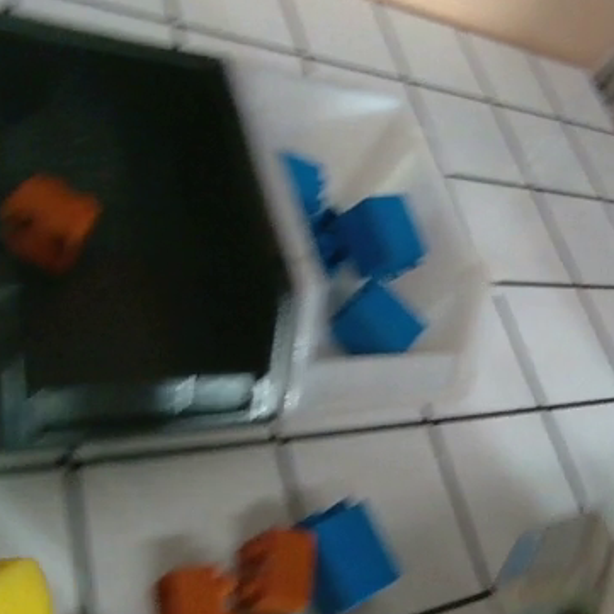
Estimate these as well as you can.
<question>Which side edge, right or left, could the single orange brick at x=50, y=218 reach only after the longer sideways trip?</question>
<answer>right</answer>
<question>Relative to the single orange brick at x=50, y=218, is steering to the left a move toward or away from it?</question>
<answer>toward</answer>
